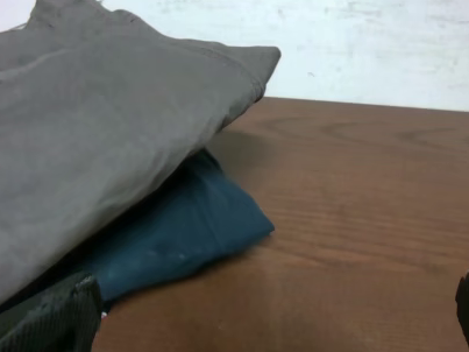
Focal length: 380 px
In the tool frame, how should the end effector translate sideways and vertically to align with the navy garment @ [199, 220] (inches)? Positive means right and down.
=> -2.4, 3.7
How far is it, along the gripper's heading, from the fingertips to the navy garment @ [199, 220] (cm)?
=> 15.9
